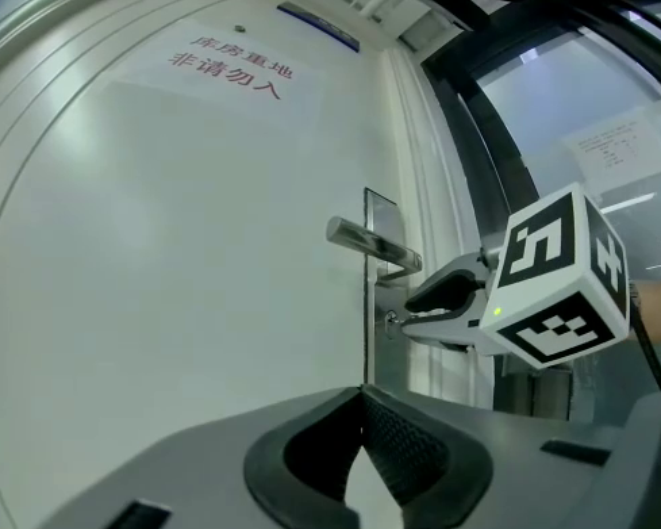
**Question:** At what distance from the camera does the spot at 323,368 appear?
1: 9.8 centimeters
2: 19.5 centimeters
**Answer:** 2

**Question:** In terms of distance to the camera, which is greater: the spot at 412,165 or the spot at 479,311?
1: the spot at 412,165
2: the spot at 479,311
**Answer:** 1

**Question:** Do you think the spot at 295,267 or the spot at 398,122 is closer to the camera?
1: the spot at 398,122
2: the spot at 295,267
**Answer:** 2

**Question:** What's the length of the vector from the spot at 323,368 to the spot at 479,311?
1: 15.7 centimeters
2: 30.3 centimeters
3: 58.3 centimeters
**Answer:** 1

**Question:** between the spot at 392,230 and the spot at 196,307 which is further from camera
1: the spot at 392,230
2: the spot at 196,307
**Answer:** 1

